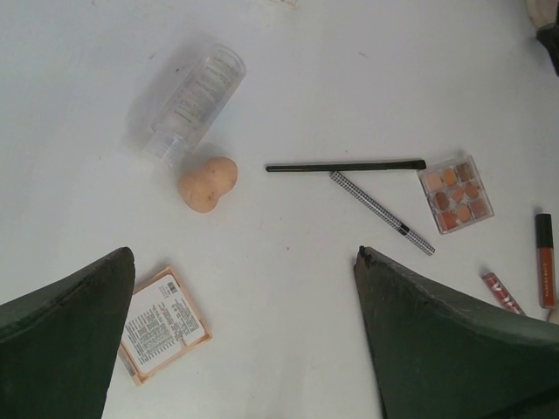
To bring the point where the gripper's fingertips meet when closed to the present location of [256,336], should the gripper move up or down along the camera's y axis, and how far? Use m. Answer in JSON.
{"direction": "down", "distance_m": 0.093}

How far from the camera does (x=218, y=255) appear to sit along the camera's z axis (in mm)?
328

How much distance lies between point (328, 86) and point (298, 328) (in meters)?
0.241

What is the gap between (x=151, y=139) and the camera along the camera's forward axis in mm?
304

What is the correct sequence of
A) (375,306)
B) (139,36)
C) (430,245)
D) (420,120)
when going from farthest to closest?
1. (420,120)
2. (430,245)
3. (139,36)
4. (375,306)

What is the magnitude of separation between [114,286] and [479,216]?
398 millimetres

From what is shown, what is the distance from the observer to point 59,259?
28.7 cm

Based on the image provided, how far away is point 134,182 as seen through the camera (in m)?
0.315

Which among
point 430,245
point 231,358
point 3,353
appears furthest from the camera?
point 430,245

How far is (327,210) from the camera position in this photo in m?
0.367

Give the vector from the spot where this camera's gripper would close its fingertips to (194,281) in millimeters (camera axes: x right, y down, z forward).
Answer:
(-59, 44, 169)

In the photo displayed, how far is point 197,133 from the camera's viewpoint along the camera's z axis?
31.1cm

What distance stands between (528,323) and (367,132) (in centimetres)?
33.6

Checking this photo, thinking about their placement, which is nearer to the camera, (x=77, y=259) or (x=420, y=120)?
(x=77, y=259)

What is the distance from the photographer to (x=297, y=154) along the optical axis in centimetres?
36.7

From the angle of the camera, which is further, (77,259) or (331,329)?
(331,329)

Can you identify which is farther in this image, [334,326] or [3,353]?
[334,326]

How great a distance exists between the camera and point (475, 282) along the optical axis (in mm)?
405

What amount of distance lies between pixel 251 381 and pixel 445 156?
30.5cm

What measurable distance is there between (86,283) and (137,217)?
221mm

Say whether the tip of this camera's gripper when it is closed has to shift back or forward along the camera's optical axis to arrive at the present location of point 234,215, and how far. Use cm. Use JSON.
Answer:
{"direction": "forward", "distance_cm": 18.9}

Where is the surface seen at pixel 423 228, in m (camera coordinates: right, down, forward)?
(0.146, 0.019, 0.397)

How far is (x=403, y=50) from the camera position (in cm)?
42.8

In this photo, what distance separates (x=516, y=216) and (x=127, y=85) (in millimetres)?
430

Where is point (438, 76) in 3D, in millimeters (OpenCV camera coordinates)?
(178, -150, 437)

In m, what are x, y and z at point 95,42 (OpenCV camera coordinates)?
(-0.166, -0.151, 0.324)

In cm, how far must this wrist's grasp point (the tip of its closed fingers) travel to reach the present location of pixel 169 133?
18.9
